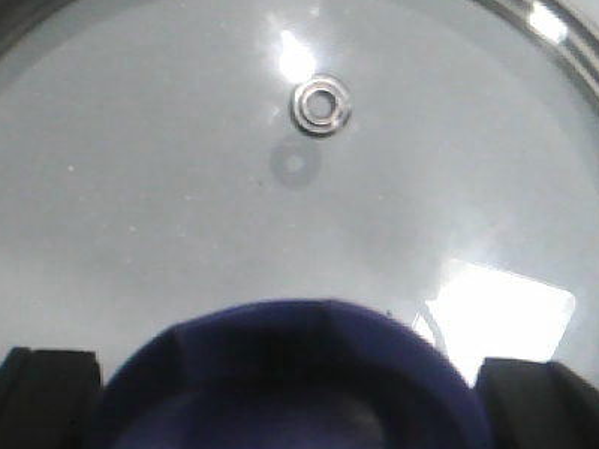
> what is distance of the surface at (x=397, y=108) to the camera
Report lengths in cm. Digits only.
15.1
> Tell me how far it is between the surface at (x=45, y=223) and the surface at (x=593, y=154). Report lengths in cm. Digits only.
11.5
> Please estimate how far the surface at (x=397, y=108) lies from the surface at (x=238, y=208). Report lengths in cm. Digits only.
3.9
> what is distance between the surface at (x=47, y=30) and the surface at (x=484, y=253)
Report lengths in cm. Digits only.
10.1
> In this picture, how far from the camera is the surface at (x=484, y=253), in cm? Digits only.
16.1
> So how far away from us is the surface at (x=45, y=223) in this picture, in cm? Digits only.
15.3
